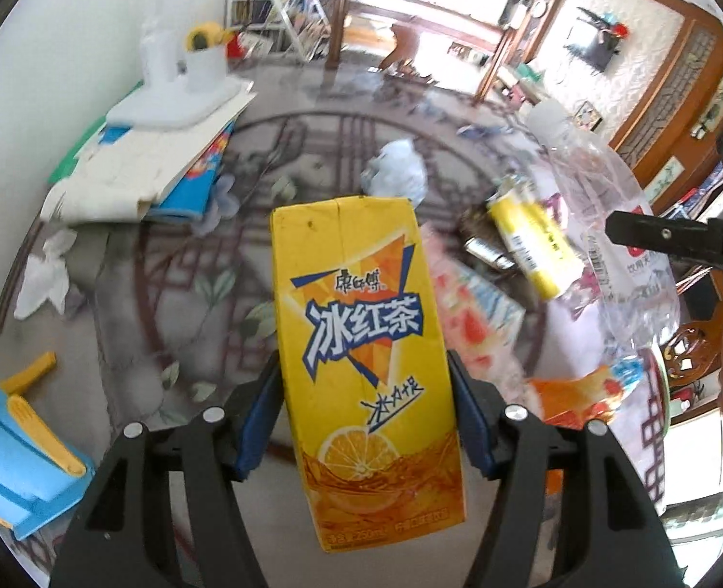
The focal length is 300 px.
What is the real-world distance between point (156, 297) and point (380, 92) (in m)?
0.475

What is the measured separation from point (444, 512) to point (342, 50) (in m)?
0.753

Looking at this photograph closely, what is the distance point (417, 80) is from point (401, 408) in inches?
25.94

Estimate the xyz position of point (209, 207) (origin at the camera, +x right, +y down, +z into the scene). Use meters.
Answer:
(-0.149, -0.082, 0.255)

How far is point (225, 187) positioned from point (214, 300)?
0.130 meters

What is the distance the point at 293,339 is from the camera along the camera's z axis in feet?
0.316

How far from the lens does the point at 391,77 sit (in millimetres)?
493

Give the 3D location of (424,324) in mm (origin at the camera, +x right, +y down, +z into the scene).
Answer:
(22, 11, 104)

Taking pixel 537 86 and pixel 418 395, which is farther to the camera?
pixel 537 86

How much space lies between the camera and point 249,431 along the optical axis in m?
0.073

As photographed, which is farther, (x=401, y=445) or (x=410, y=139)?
(x=410, y=139)

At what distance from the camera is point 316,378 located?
0.094 meters

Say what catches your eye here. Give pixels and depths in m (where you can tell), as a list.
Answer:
- blue book (186, 196): 0.236 m
- pink strawberry pack (470, 309): 0.167 m
- tissue (45, 280)
- yellow iced-tea carton (359, 315): 0.101 m
- patterned table (136, 325): 0.190 m
- bottle (604, 208)

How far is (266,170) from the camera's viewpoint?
0.292 m

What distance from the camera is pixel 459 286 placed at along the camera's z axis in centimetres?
17.2

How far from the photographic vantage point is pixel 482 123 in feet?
1.534

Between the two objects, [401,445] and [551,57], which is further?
[551,57]

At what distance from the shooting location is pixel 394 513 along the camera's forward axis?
8.5cm
